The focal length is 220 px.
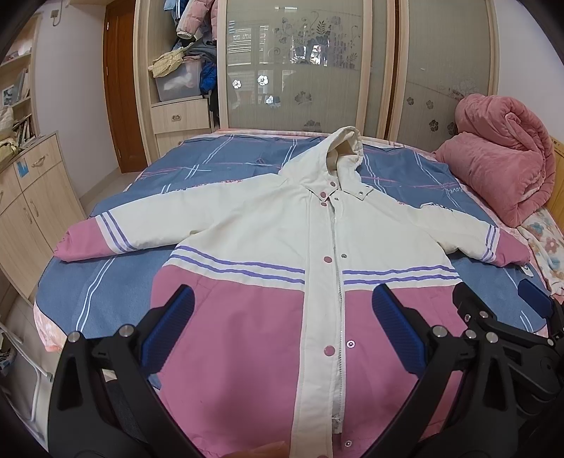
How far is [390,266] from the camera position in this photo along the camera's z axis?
0.35 m

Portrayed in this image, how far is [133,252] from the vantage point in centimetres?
35.4

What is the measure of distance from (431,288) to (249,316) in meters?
0.31

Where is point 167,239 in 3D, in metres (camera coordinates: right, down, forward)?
(-0.210, 0.028, 0.358)

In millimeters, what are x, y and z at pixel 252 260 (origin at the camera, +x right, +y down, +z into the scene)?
(-49, 60, 351)

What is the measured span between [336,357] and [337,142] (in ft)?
1.99

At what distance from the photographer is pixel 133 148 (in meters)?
1.75

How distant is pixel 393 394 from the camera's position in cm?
18.6

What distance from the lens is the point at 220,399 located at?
0.583 feet

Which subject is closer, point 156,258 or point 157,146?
point 156,258

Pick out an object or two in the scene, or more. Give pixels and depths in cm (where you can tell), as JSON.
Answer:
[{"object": "cabinet", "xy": [32, 197]}, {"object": "blue plaid bedsheet", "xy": [219, 166], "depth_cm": 68.6}, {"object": "rolled pink quilt", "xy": [501, 166]}]

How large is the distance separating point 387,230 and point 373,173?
38.7 cm

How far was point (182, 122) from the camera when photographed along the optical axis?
1.20 metres

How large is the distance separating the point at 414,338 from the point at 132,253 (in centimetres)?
45.3

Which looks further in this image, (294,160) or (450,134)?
(450,134)

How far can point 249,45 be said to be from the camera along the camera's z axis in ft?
2.81

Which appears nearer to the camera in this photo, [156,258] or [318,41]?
[156,258]

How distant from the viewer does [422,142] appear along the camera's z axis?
3.642ft
